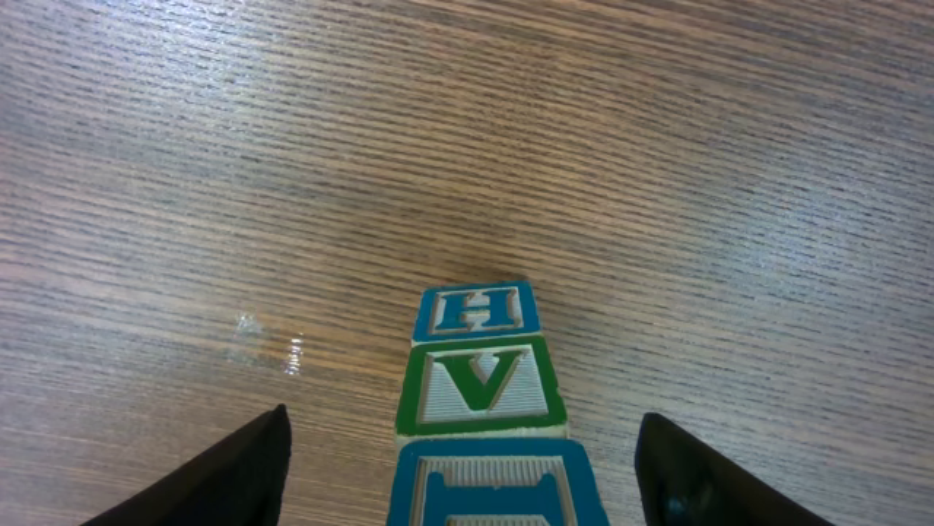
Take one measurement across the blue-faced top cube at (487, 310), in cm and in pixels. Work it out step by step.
Real size ≈ 2.9 cm
Edges: (418, 316), (535, 306)
Apparent size = √((535 − 418)² + (316 − 306)²) = 117 px
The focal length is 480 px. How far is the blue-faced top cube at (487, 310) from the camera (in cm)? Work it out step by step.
Distance = focal length × real size / apparent size = 480 × 2.9 / 117 = 11.9 cm
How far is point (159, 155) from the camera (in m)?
0.121
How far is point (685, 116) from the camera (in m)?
0.117
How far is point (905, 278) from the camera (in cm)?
13.3
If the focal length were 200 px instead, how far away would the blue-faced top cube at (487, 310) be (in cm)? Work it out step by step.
Distance = focal length × real size / apparent size = 200 × 2.9 / 117 = 5.0 cm
